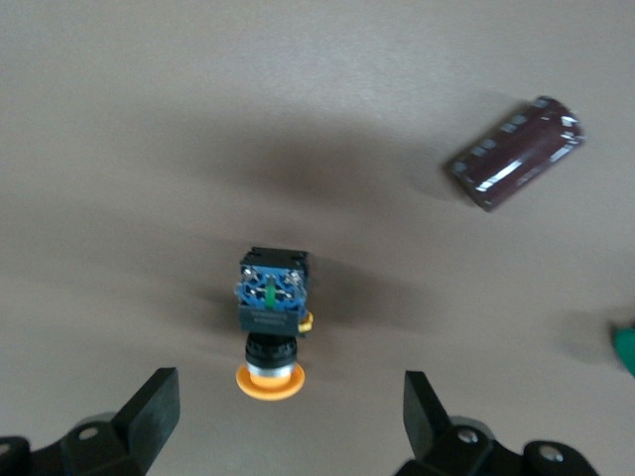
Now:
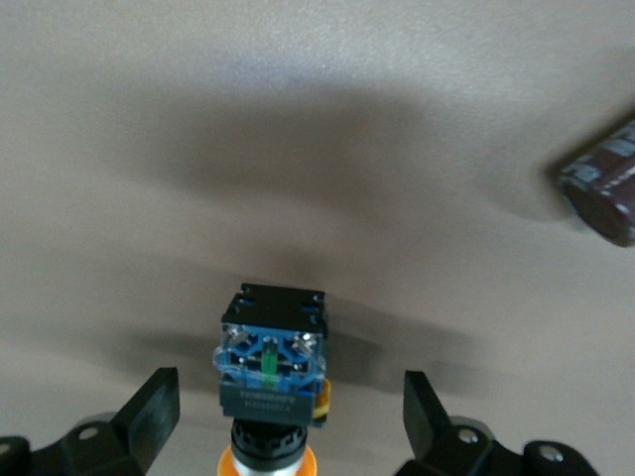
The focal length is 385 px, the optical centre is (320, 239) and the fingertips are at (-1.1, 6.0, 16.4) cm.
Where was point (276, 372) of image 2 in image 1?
[275, 298]
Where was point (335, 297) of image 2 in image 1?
[314, 256]
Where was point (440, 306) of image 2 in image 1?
[384, 261]
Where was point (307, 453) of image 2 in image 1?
[297, 365]
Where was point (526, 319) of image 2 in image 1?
[444, 269]
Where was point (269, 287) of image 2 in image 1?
[269, 247]
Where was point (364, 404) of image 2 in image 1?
[338, 336]
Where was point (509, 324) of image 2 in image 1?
[433, 273]
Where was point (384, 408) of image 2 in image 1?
[352, 339]
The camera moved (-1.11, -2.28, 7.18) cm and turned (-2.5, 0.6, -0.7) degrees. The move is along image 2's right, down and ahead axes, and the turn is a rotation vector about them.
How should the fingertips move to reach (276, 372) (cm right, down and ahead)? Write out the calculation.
Match in image 1: (275, 298)
Lens distortion: small
Corrected for the turn = (275, 298) rotated by (2.5, -0.6, 0.7) degrees = (271, 280)
Shift in y = 280 - 372 = -92 px
Pixels from centre = 280 - 239 = 41 px
Depth = (focal length × move down - pixels from centre × move ahead) / shift = (385 × (-2.28) - 41 × 7.18) / (-92) = (-877.8 - 294.38) / (-92) = -1172.18 / (-92) = 12.7 cm
Right of the camera = (x - centre x) × depth / focal length = (276 - 320) × 12.7 / 385 = -1.5 cm
Down from the camera = (y - centre y) × depth / focal length = (372 - 239) × 12.7 / 385 = 4.4 cm
From the fingertips = (right, down, depth) - fingertips = (-1.5, 4.4, 12.7) - (-1.1, 6.0, 16.4) = (-0.4, -1.6, -3.7) cm
Is that point where the fingertips would close? no
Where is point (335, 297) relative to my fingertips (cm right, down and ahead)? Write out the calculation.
Match in image 1: (314, 256)
Lens distortion: small
Corrected for the turn = (314, 256) rotated by (2.5, -0.6, 0.7) degrees = (310, 239)
Shift in y = 239 - 297 = -58 px
Pixels from centre = 239 - 239 = 0 px
Depth = (focal length × move down - pixels from centre × move ahead) / shift = (385 × (-2.28) - 0 × 7.18) / (-58) = (-877.8 - 0) / (-58) = -877.8 / (-58) = 15.1 cm
Right of the camera = (x - centre x) × depth / focal length = (335 - 320) × 15.1 / 385 = 0.6 cm
Down from the camera = (y - centre y) × depth / focal length = (297 - 239) × 15.1 / 385 = 2.3 cm
From the fingertips = (right, down, depth) - fingertips = (0.6, 2.3, 15.1) - (-1.1, 6.0, 16.4) = (1.7, -3.7, -1.3) cm
Is that point where the fingertips would close? no
